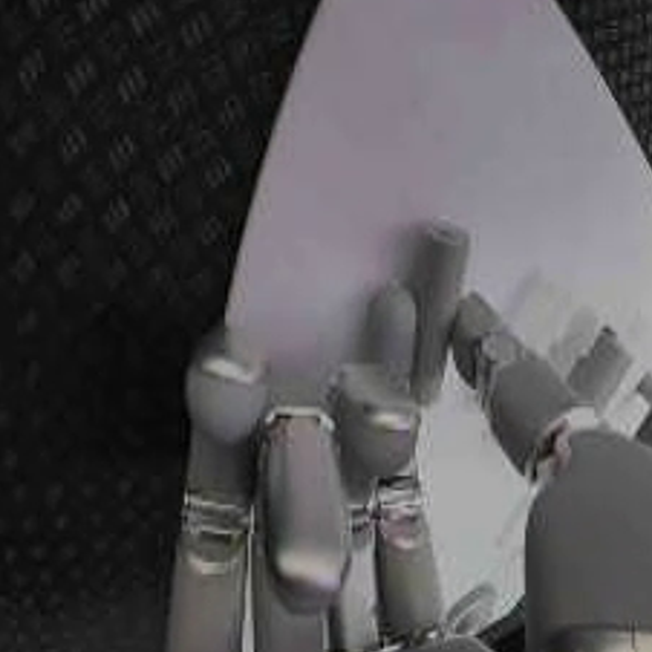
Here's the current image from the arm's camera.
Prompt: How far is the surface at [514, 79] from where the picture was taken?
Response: 10.6 cm

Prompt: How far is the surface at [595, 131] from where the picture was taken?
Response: 12.2 cm

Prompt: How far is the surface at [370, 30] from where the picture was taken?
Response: 9.0 cm

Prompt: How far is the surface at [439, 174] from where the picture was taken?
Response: 11.3 cm

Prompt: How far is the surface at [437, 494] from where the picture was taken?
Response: 18.6 cm

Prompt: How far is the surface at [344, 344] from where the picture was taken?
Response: 12.8 cm

